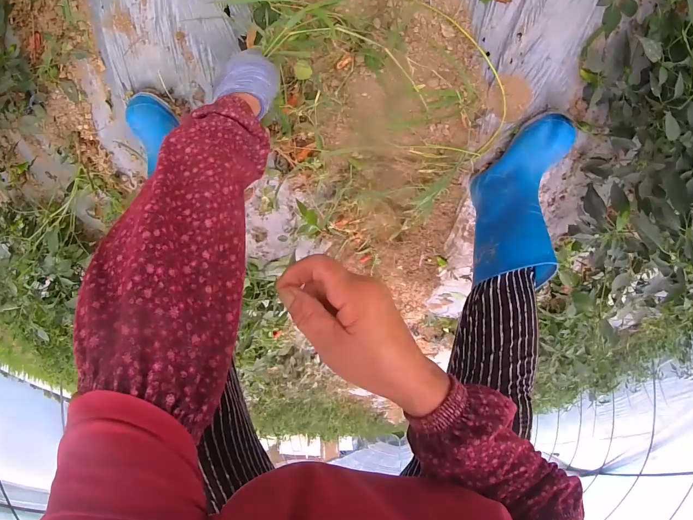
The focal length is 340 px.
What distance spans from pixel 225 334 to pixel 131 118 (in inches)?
15.40

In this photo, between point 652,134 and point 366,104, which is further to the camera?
point 366,104

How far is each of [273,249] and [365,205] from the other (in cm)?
23.7

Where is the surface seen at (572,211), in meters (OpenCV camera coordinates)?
(0.488, -0.099, 0.605)

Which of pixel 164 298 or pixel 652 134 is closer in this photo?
pixel 164 298

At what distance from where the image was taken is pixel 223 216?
23.6 cm

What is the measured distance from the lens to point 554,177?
1.715 feet

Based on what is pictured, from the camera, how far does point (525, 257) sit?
40.8 cm

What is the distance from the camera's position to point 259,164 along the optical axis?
332 millimetres

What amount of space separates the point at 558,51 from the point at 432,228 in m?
0.492

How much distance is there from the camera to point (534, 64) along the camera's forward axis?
0.356m

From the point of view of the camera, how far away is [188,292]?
187mm

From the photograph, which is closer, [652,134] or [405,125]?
[652,134]

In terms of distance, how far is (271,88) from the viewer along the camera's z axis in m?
0.344

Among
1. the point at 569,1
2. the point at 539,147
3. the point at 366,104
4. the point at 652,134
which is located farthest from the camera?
the point at 366,104

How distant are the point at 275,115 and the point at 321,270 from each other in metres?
0.381

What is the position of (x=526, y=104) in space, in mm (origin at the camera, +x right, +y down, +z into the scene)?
(267, -232, 414)

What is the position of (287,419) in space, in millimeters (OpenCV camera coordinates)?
(-454, 1176, 2258)

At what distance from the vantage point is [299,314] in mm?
231

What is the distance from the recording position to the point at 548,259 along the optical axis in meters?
0.387

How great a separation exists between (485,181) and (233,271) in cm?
43.1

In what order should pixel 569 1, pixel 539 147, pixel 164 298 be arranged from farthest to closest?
pixel 539 147
pixel 569 1
pixel 164 298

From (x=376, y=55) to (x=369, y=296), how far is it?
37.8cm
